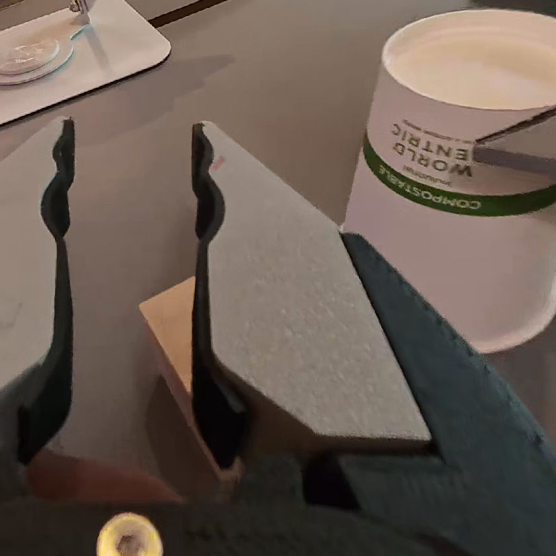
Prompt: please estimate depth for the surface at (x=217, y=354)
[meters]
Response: It's 0.077 m away.

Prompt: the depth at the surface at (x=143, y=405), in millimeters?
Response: It's about 233 mm away.

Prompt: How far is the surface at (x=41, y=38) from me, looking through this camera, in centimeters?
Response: Roughly 42.2 cm from the viewpoint.

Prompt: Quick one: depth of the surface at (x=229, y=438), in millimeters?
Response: Depth: 81 mm.

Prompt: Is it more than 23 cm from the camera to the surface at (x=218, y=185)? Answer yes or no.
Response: No

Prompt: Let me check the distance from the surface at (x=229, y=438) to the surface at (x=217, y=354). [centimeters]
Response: Roughly 1.2 cm in a straight line.

